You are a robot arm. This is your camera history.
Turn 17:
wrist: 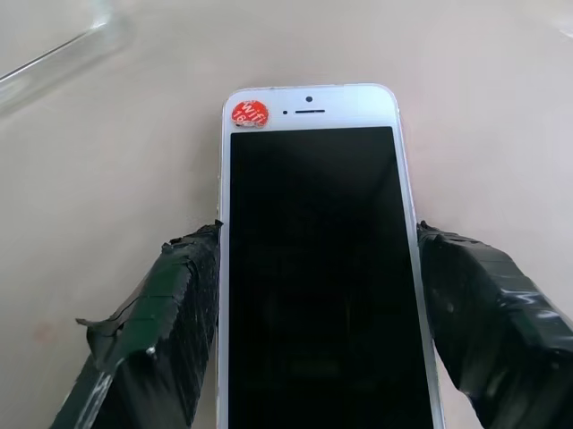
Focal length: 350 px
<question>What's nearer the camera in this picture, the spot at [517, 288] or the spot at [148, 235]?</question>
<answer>spot at [517, 288]</answer>
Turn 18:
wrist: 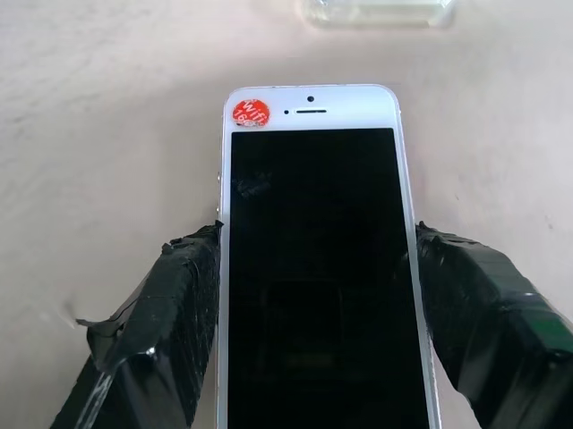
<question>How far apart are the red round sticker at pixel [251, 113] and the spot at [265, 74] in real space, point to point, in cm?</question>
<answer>2.7</answer>
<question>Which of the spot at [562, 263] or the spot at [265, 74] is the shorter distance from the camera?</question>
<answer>spot at [562, 263]</answer>
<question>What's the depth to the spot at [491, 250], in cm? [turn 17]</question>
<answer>7.2</answer>
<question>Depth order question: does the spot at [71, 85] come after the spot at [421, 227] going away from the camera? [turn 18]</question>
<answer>Yes</answer>
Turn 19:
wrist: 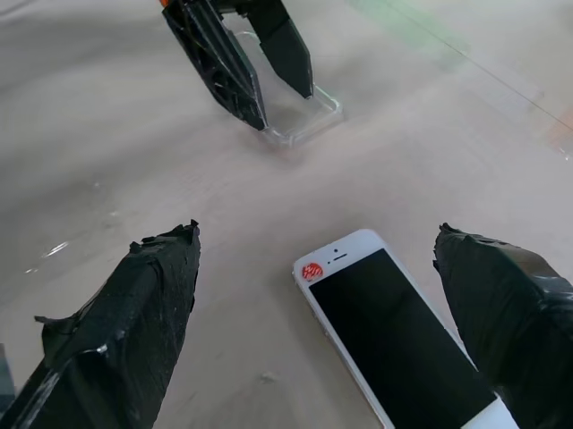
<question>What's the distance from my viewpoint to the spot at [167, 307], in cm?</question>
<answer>7.4</answer>
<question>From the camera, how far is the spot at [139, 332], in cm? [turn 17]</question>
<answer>5.7</answer>
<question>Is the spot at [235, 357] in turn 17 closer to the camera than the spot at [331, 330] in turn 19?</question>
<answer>Yes</answer>
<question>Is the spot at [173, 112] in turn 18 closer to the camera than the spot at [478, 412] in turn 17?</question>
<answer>No</answer>
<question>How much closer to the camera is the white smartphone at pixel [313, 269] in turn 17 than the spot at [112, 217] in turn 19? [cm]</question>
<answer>10.9</answer>
